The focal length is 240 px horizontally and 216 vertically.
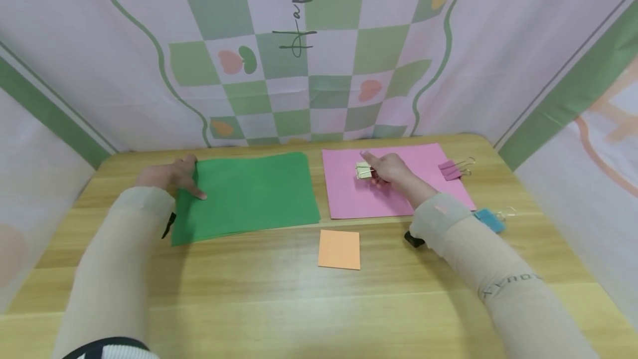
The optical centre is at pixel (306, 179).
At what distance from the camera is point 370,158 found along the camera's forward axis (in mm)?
491

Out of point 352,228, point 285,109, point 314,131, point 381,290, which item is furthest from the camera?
point 314,131

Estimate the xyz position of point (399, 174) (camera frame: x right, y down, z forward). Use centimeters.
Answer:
(16.3, -0.9, 41.9)

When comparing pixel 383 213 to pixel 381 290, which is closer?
pixel 381 290

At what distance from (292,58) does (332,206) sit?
326 millimetres

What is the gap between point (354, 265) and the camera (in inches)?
16.76

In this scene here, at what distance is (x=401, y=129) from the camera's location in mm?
618

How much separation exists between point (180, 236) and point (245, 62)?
1.277 feet

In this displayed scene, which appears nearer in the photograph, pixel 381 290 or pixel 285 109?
pixel 381 290

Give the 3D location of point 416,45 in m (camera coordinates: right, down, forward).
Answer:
(0.195, -0.264, 0.423)

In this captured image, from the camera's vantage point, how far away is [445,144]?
610 mm

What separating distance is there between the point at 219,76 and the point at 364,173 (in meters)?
0.351

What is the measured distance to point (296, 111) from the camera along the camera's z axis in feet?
1.791

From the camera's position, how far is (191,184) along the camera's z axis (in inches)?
19.65

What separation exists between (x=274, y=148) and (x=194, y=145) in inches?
8.22

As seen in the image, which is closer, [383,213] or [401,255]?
[401,255]

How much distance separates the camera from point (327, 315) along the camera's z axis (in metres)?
0.379

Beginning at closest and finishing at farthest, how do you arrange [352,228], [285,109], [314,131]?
[352,228], [285,109], [314,131]

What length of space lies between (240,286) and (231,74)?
0.427m

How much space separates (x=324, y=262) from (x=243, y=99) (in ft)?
1.305

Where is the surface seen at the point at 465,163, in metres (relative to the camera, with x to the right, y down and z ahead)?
(0.350, -0.039, 0.524)

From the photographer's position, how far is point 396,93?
0.518 meters

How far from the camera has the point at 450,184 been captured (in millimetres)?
524
